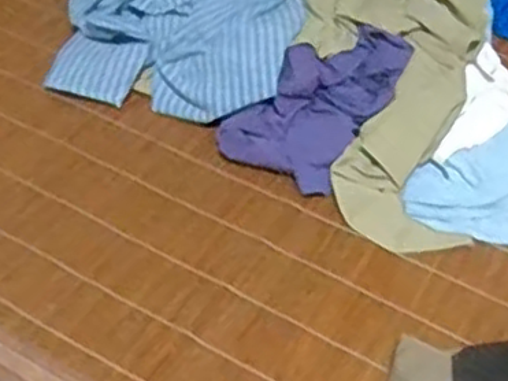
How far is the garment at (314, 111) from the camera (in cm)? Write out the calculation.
Endpoints: (367, 25), (270, 171)
Actual span ≈ 15.7 cm
Span in pixels = √((367 − 270)² + (171 − 25)²) = 175 px
Focal length ≈ 830 px
Distance = focal length × actual span / span in pixels = 830 × 15.7 / 175 = 74.5 cm
